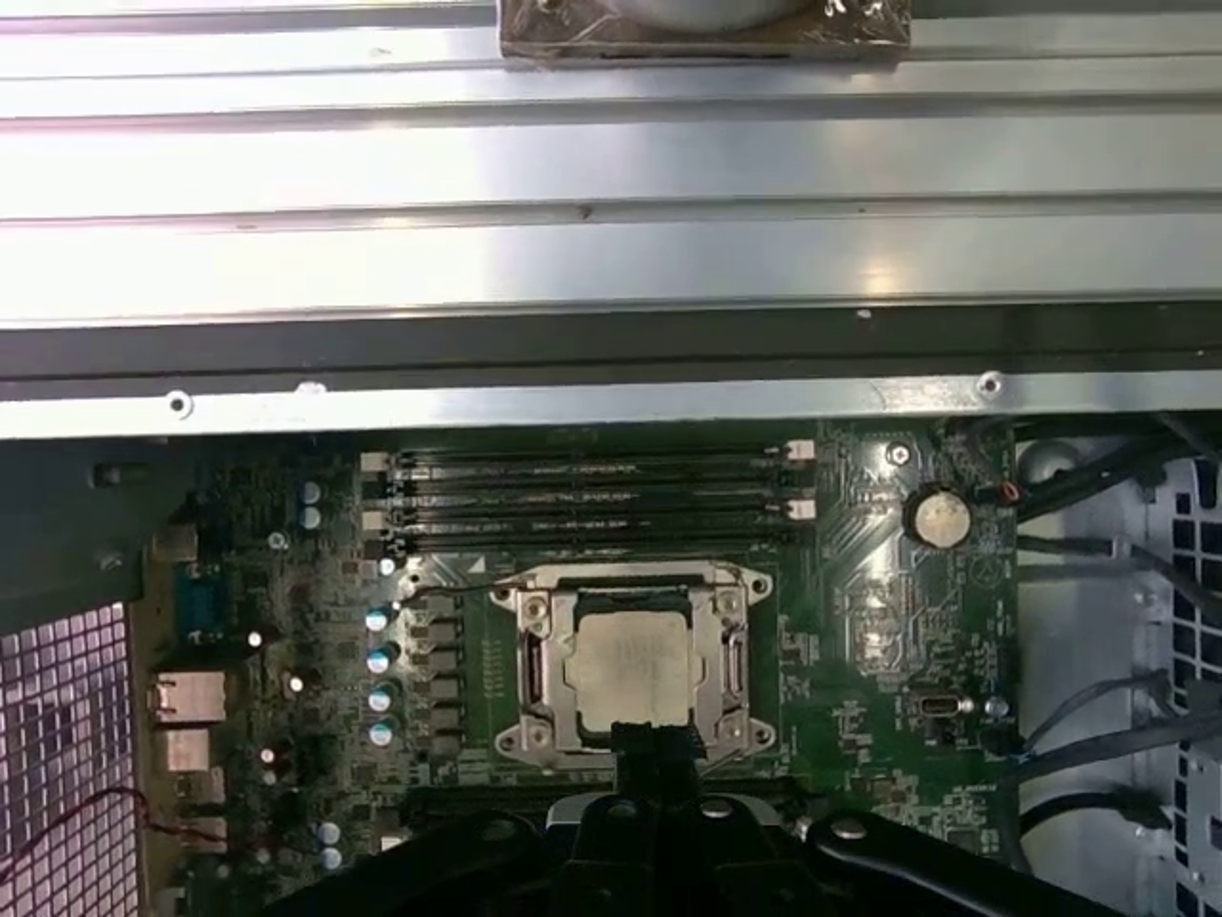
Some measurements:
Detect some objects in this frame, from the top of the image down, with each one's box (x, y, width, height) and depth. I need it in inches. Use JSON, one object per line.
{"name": "black cable", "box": [1155, 411, 67, 55], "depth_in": 10.4}
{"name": "black cable", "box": [1014, 415, 151, 28], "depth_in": 11.6}
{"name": "green computer motherboard", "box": [164, 420, 854, 495], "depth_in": 11.1}
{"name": "black cable", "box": [1018, 436, 177, 87], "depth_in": 11.3}
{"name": "black RAM slot", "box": [395, 443, 392, 25], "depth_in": 11.0}
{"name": "black RAM slot", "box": [395, 460, 390, 20], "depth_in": 11.0}
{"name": "black RAM slot", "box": [391, 474, 409, 25], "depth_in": 11.0}
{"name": "black RAM slot", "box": [390, 501, 393, 28], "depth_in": 11.0}
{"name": "black RAM slot", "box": [397, 512, 388, 27], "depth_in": 11.0}
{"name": "black cable", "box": [1016, 535, 206, 94], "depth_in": 10.5}
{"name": "metal CPU socket bracket", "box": [491, 562, 286, 208], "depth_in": 10.8}
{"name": "black cable", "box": [1023, 671, 153, 82], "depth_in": 11.6}
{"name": "black cable", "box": [995, 711, 227, 162], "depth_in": 8.4}
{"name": "black RAM slot", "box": [401, 776, 426, 51], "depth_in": 10.9}
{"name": "black cable", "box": [1020, 787, 152, 48], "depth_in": 11.4}

